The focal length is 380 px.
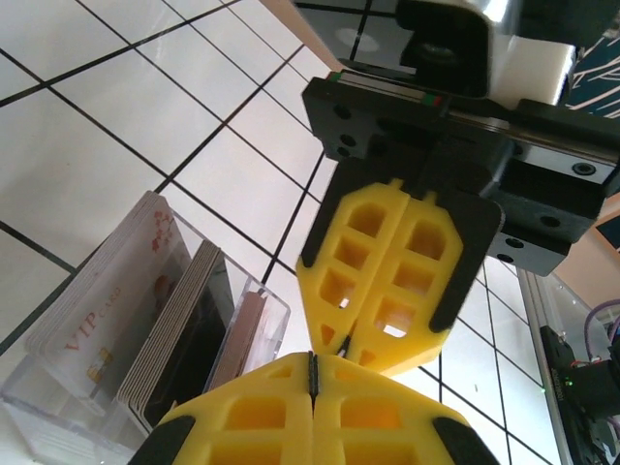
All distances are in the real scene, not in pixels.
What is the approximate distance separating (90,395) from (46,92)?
0.213 meters

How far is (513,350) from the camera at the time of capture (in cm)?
49.1

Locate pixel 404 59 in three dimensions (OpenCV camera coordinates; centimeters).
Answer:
(2.7, -4.9, 10.7)

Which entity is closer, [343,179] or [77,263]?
[343,179]

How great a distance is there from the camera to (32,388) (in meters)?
0.171

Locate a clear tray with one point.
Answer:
(274, 312)

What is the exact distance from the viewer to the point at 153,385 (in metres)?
0.146

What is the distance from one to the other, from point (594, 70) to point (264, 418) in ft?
2.253

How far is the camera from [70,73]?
0.276 metres

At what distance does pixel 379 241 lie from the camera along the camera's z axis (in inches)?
4.57

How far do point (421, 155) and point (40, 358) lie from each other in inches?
5.49

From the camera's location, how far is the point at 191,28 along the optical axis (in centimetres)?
40.6

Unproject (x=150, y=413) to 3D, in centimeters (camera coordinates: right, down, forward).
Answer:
(-6.0, 6.8, 14.4)

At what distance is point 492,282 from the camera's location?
0.558 m

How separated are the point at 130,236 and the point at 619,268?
34.97 inches

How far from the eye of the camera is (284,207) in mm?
349

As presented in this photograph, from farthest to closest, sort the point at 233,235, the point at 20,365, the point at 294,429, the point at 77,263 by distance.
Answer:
the point at 233,235, the point at 77,263, the point at 20,365, the point at 294,429

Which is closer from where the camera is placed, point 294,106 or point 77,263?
point 77,263
